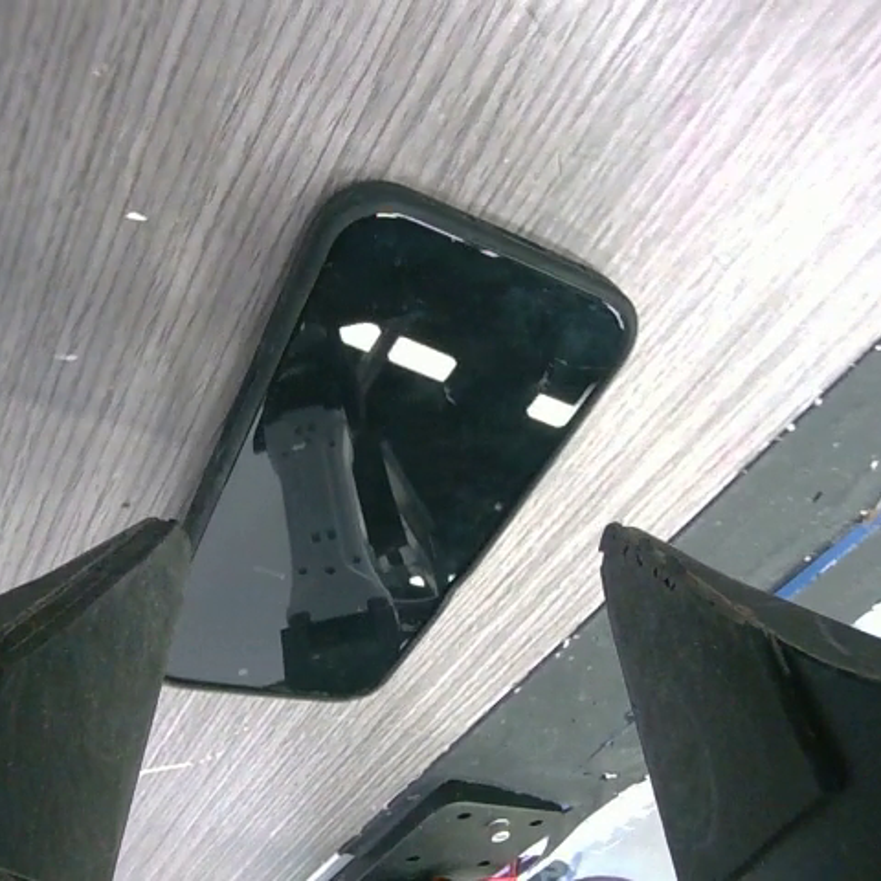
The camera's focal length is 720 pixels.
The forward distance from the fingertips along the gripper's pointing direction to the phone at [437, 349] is 30 millimetres.
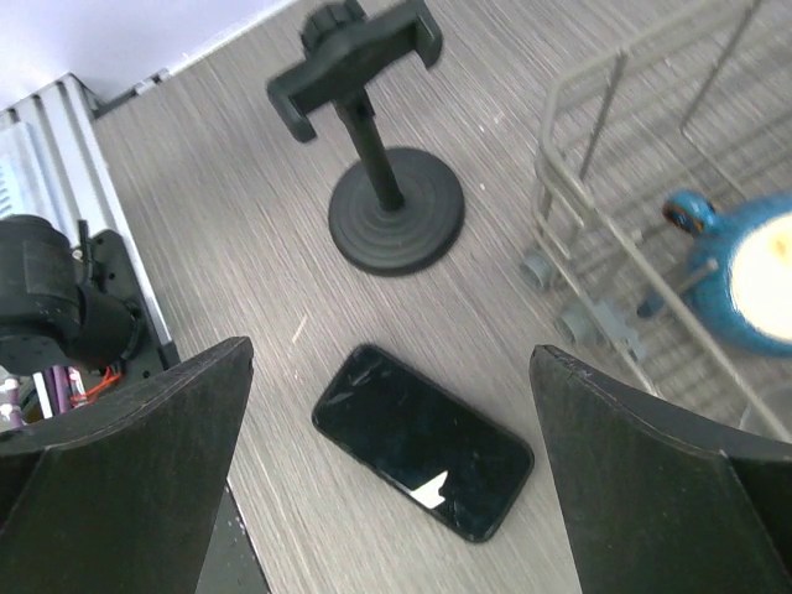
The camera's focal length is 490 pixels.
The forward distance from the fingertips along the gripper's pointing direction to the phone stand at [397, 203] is 212 millimetres.
